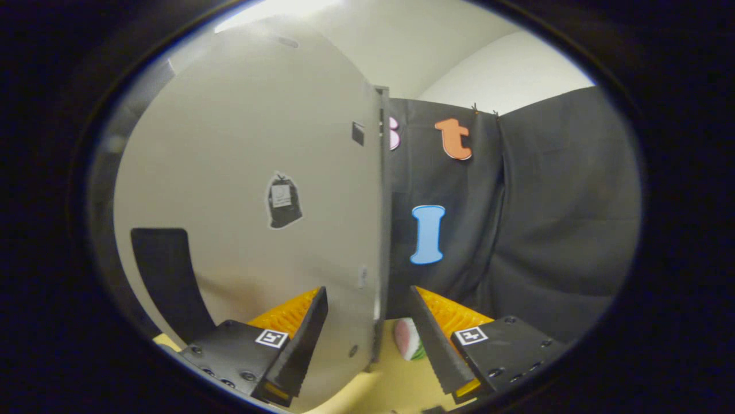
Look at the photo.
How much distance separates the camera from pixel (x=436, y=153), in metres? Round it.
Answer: 0.82 m
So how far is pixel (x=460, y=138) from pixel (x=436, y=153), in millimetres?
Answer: 184 mm
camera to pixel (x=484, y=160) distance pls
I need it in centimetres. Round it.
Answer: 82 cm
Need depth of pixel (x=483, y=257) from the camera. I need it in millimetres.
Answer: 850 mm
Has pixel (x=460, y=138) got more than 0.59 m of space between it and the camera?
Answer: yep
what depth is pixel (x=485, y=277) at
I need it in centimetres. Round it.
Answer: 86 cm
